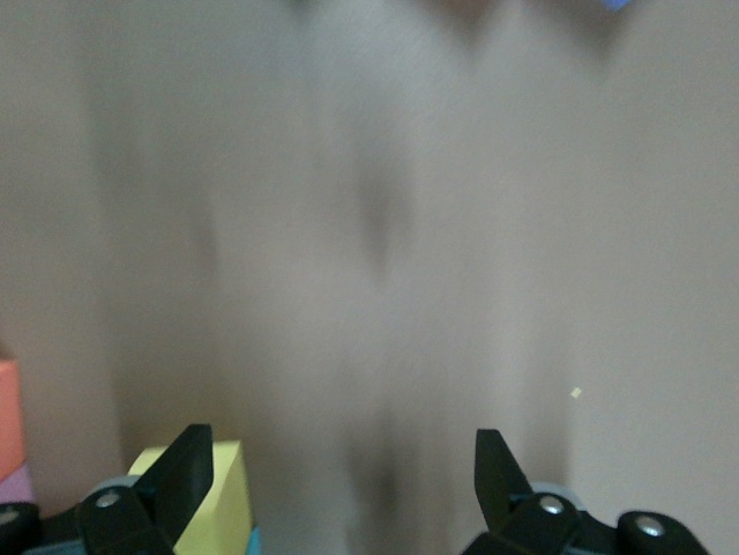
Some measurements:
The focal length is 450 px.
Operator: Considering the orange block at (12, 376) and the yellow block at (219, 528), which is closer to the gripper's fingertip position?
Robot: yellow block
Operator: Given that the yellow block at (219, 528) won't move, must the purple block at (19, 482) go left or right to reach it?
Robot: right
Operator: which way does the purple block at (19, 482) move in the image to get to the orange block at (12, 376), up or down?
Robot: up
